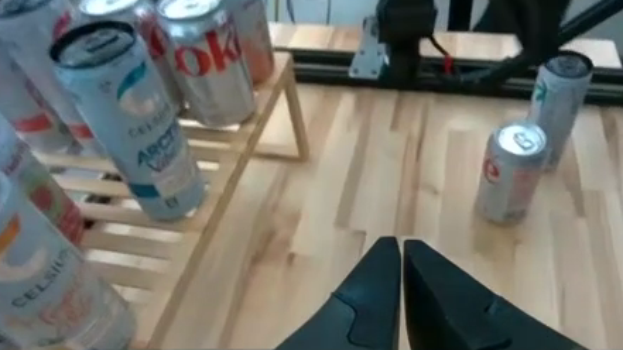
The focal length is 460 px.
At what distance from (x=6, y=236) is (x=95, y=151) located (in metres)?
0.237

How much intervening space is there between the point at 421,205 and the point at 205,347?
30.3 cm

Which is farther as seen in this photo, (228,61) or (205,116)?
(205,116)

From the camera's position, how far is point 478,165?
609mm

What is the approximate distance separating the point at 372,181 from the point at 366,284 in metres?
0.543

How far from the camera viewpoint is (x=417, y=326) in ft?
0.283

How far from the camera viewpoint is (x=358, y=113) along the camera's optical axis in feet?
2.338

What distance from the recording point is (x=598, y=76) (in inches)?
26.22

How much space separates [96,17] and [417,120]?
44.2 centimetres

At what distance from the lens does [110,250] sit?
389 millimetres

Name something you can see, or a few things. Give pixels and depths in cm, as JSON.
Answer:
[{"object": "red cola can", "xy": [209, 47], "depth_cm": 40.0}]

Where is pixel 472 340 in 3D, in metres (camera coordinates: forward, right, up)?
(0.058, 0.021, -0.022)

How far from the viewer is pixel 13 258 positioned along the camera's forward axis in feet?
0.770

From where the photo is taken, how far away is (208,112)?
450 mm

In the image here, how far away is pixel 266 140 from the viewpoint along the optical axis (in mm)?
697

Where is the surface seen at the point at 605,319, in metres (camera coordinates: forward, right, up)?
(0.446, 0.308, -0.152)

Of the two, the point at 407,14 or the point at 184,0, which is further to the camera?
the point at 407,14

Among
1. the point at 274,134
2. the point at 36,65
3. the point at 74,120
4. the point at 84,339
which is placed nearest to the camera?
the point at 84,339
